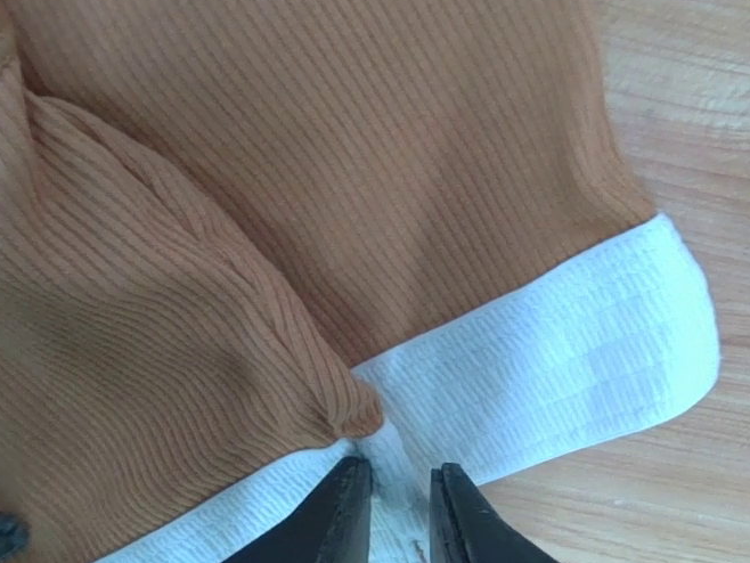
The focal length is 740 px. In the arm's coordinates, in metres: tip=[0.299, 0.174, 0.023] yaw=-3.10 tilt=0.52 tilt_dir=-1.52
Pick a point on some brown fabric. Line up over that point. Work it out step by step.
Brown fabric: at (54, 260)
Spot straight below the gripper: (393, 472)
Error right in the image ~ -0.058 m
Error up in the image ~ 0.046 m
Image right, in the arm's axes = (cos(yaw), sin(yaw)) = (cos(-3.10), sin(-3.10)) = (-0.999, -0.042)
Image up, in the arm's axes = (-sin(yaw), cos(yaw)) = (0.042, -0.999)
Move = error right * image right + error up * image up = -0.058 * (-0.999, -0.042) + 0.046 * (0.042, -0.999) = (0.060, -0.044) m
New position = tip + move = (0.299, 0.174) + (0.060, -0.044) = (0.359, 0.130) m
Length of the move = sqrt(0.060**2 + (-0.044)**2) = 0.074 m
Lined up already (within 0.02 m)? 0.074 >= 0.02, so no
